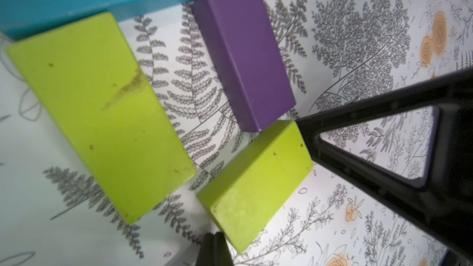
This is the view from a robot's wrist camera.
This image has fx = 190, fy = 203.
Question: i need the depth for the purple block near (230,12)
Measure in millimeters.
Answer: 80 mm

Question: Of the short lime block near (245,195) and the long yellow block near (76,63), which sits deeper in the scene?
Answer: the short lime block

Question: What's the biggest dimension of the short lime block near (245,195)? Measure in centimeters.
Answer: 5.8 cm

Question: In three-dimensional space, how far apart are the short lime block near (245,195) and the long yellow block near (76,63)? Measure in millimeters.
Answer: 77 mm

